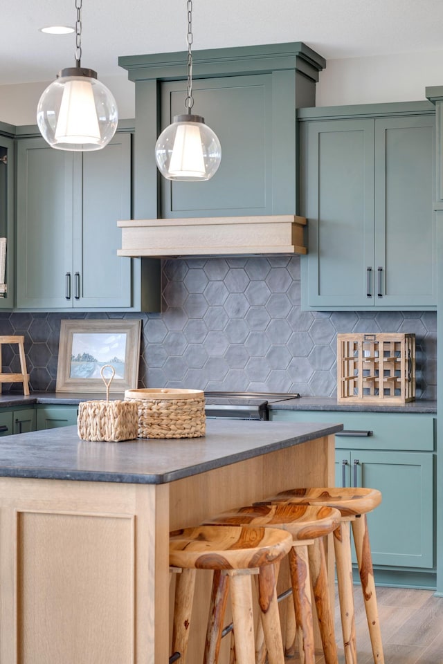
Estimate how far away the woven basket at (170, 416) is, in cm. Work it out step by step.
Endpoints: (124, 400), (205, 400)
True span: about 26.2 cm
Span in pixels = 205 - 124 = 81 px
Focal length: about 910 px
Depth = focal length * true span / span in pixels = 910 * 26.2 / 81 = 294.3 cm
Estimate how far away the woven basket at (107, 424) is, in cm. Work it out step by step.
Endpoints: (76, 420), (138, 420)
True span: about 19.3 cm
Span in pixels = 138 - 76 = 62 px
Depth = focal length * true span / span in pixels = 910 * 19.3 / 62 = 283.3 cm
